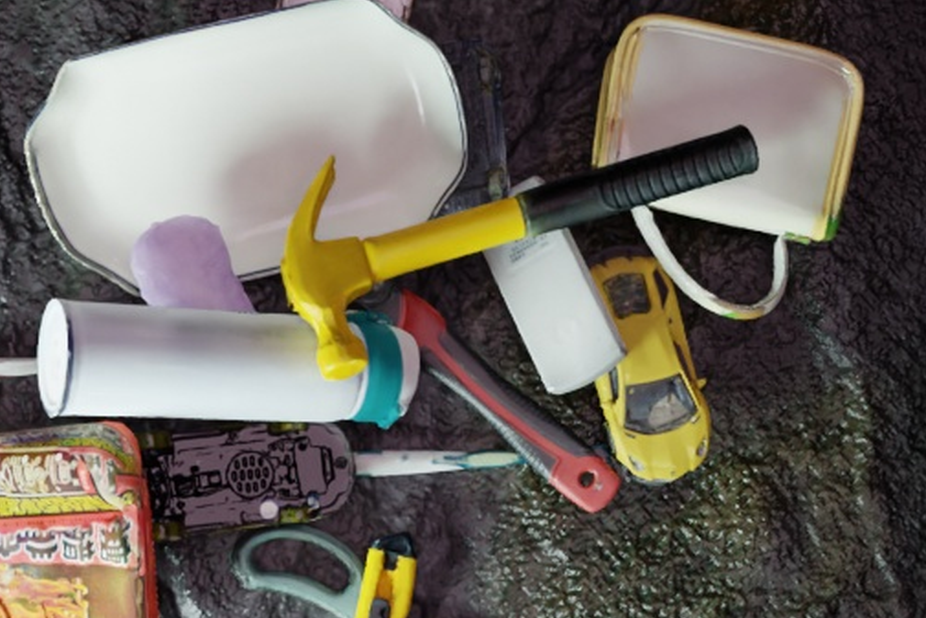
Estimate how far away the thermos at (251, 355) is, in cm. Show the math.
Opposite edges: (36, 357), (419, 369)
True size across the line of sight ~ 22.9 cm
Size in pixels = sqrt((419 - 36)**2 + (369 - 357)**2) = 383 px
Focal length ~ 1680 px
Depth = focal length * true size / size in pixels = 1680 * 22.9 / 383 = 100.4 cm
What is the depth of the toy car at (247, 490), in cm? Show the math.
Opposite edges: (148, 483), (354, 455)
True size across the line of sight ~ 13.0 cm
Size in pixels = sqrt((354 - 148)**2 + (483 - 455)**2) = 208 px
Depth = focal length * true size / size in pixels = 1680 * 13.0 / 208 = 105.0 cm
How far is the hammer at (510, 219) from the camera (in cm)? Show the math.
Opposite edges: (317, 358), (752, 135)
True size across the line of sight ~ 29.4 cm
Size in pixels = sqrt((752 - 317)**2 + (358 - 135)**2) = 489 px
Depth = focal length * true size / size in pixels = 1680 * 29.4 / 489 = 101.0 cm
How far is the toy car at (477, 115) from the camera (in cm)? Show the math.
Opposite edges: (473, 40), (471, 207)
True size across the line of sight ~ 10.7 cm
Size in pixels = sqrt((473 - 471)**2 + (207 - 40)**2) = 167 px
Depth = focal length * true size / size in pixels = 1680 * 10.7 / 167 = 107.6 cm
